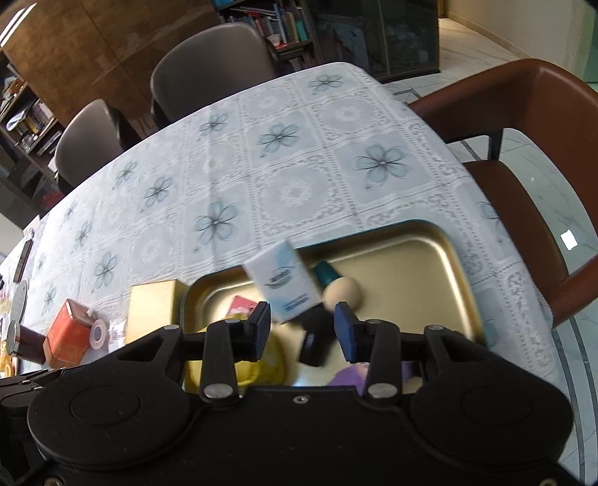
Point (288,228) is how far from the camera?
14.2in, roughly.
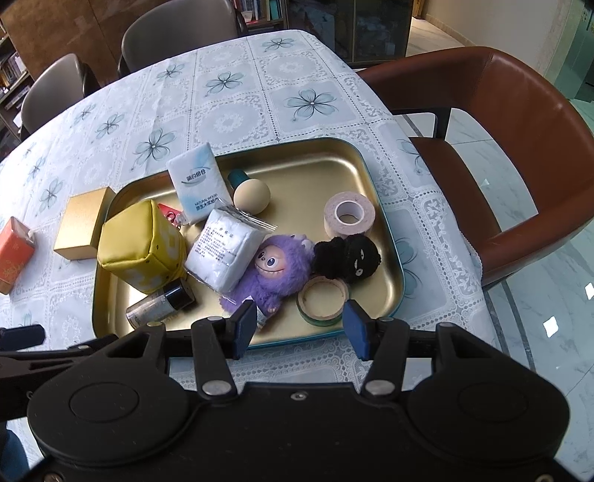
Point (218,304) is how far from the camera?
10.1in, roughly.
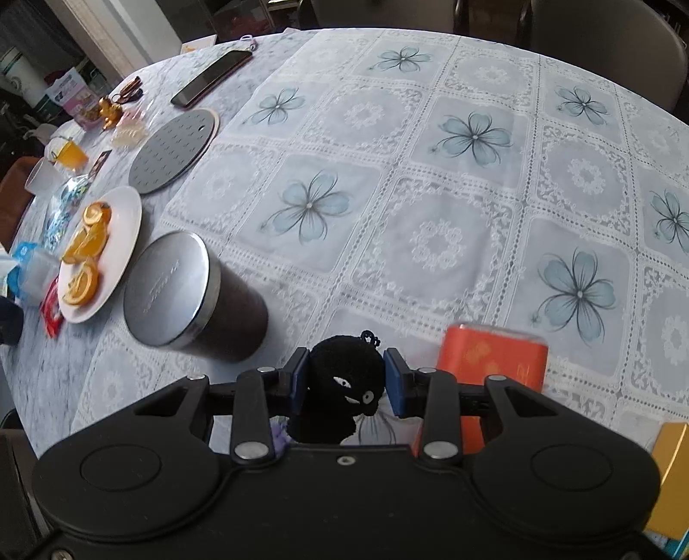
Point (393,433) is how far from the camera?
8.3in, roughly.
